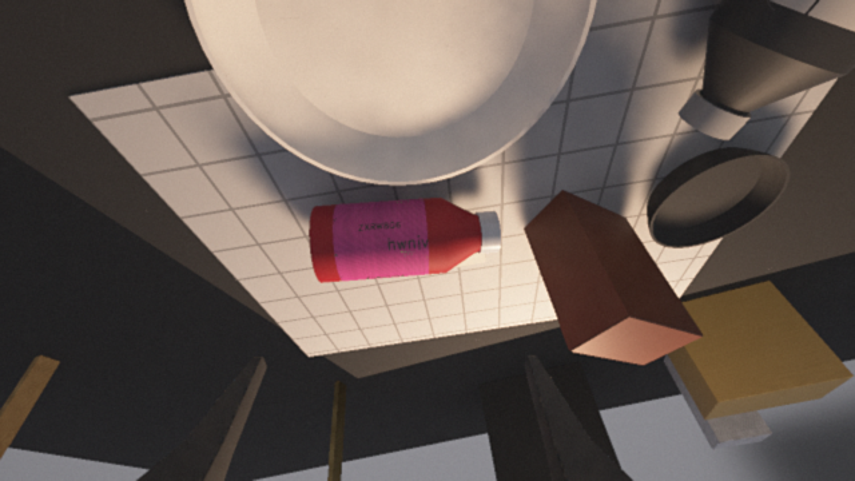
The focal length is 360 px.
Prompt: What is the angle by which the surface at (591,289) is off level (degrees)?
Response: 90

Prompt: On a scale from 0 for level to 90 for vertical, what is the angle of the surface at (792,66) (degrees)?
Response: 40

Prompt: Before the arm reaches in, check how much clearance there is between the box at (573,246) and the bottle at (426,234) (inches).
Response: 1.4

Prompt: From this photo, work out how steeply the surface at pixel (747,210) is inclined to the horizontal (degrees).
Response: 71

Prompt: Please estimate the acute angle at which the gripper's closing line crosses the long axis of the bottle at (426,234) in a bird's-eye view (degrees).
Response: 1

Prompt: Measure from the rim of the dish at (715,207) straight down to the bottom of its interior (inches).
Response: 0.6

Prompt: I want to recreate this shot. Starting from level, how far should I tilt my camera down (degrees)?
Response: 42

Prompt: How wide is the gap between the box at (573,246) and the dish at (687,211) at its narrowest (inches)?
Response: 0.4

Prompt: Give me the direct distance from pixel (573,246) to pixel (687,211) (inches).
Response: 5.0

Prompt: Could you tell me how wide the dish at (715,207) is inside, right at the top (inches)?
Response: 3.5

